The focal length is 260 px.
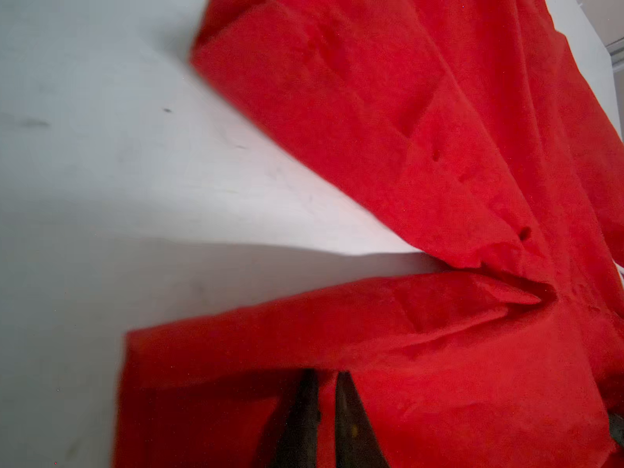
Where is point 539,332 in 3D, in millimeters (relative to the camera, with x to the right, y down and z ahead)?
(137, 55, 151)

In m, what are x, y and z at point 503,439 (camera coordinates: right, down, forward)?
(0.107, 0.107, 0.143)

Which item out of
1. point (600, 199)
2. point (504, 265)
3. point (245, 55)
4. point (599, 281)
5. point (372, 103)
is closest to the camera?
point (245, 55)

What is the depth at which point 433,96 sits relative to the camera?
4.59 inches

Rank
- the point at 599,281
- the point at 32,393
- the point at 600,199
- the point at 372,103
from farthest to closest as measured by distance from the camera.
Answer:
the point at 600,199, the point at 599,281, the point at 372,103, the point at 32,393

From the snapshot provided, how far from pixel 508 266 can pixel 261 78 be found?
0.147 metres

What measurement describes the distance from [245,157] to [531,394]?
206 mm

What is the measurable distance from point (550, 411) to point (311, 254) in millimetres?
200

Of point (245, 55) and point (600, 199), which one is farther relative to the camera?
point (600, 199)

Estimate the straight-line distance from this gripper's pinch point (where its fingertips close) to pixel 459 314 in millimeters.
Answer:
69

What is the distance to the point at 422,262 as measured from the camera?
13.0cm

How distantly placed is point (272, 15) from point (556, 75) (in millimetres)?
266

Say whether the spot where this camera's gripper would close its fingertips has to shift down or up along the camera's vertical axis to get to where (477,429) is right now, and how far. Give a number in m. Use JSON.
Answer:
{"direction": "down", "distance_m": 0.046}

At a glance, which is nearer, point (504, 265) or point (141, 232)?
point (141, 232)

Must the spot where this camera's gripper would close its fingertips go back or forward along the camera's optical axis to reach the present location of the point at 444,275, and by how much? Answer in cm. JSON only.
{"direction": "forward", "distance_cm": 2.9}

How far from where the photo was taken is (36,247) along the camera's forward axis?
0.066 m

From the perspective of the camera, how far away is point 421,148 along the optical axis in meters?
0.111

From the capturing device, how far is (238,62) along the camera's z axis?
8.6cm

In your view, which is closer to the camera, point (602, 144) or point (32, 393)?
point (32, 393)

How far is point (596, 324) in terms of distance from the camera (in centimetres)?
21.4

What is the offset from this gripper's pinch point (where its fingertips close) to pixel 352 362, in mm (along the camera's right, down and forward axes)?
(11, -4, 3)

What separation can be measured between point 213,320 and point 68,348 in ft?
0.110

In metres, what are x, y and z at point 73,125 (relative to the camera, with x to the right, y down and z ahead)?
(-0.062, -0.026, 0.071)

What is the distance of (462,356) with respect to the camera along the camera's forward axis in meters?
0.122

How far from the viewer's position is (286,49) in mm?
89

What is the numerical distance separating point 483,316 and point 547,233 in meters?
0.097

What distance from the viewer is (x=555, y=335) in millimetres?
165
